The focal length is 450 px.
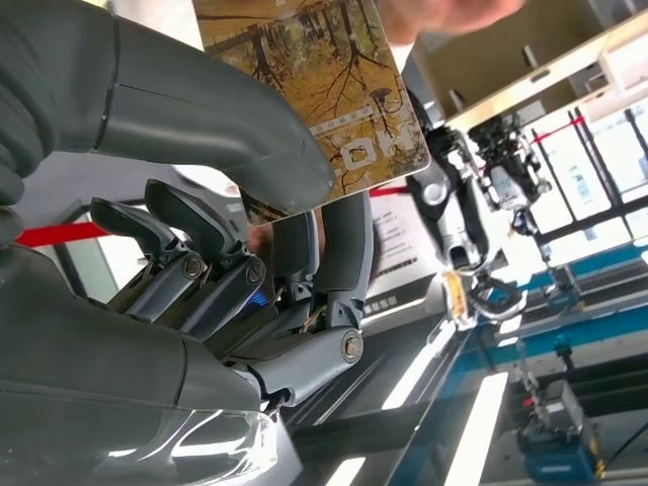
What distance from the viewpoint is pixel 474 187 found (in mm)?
1577

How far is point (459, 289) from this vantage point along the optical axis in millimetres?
1706

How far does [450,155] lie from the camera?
5.111ft

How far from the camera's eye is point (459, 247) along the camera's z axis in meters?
1.50
